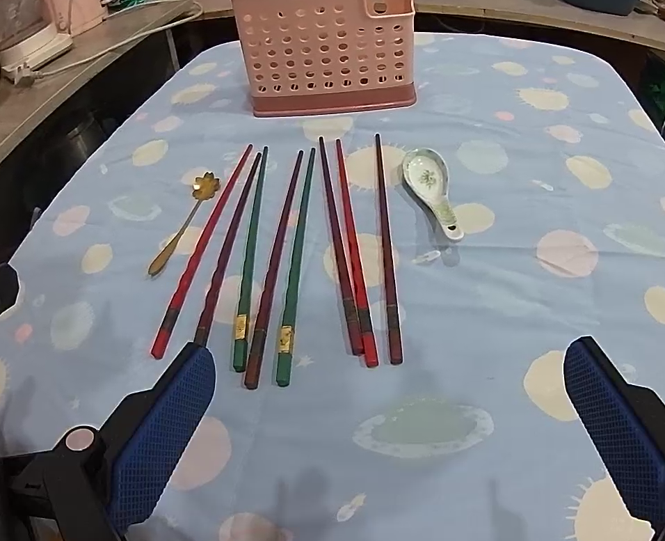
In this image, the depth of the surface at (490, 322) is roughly 0.258 metres.
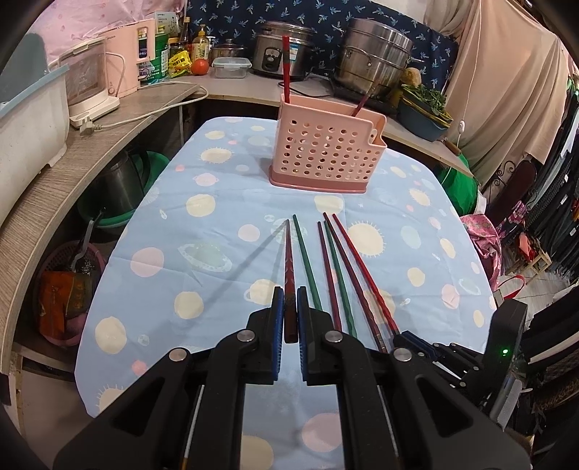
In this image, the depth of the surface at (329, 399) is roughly 0.183 metres.
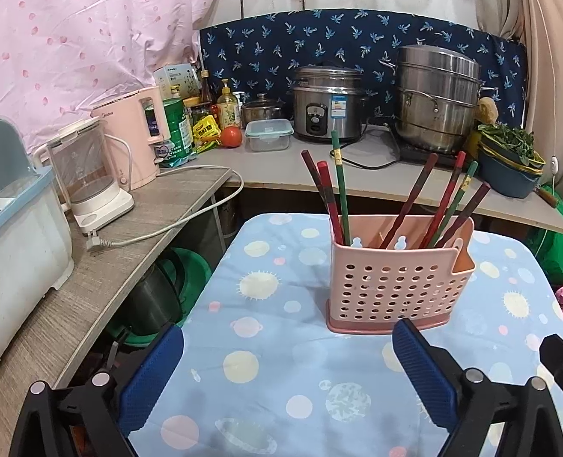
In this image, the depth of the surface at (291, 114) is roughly 1.099 metres.
